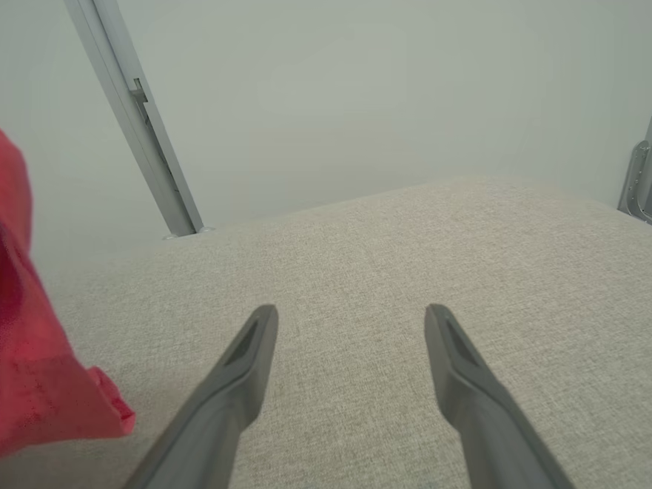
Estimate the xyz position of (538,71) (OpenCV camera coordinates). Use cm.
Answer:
(39.4, -32.1, 68.7)

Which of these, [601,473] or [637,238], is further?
[637,238]

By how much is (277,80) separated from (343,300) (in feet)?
1.670

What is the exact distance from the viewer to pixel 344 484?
0.138 m

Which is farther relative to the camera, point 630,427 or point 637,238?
point 637,238

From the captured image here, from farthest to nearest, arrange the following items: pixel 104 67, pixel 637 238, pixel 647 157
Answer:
pixel 647 157 > pixel 104 67 > pixel 637 238

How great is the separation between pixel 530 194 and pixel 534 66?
0.462m

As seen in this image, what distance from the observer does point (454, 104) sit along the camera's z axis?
0.695 meters

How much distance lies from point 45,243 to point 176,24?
459mm

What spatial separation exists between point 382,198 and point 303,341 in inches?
9.68

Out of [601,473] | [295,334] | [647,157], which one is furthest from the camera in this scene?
[647,157]

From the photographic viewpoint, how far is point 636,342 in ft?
0.575

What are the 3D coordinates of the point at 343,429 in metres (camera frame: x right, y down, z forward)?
(0.008, 0.084, 0.158)

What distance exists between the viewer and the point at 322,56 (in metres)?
0.630

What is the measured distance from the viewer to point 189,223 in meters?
0.743

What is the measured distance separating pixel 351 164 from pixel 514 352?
1.900 feet

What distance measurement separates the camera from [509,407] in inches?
2.63

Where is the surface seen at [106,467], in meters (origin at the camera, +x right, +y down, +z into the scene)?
(-0.100, 0.101, 0.158)

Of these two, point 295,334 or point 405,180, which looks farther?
point 405,180

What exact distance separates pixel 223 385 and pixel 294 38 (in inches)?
25.34

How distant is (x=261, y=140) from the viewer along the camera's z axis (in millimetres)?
676

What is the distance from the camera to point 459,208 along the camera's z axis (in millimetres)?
346

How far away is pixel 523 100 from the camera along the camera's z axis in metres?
0.708
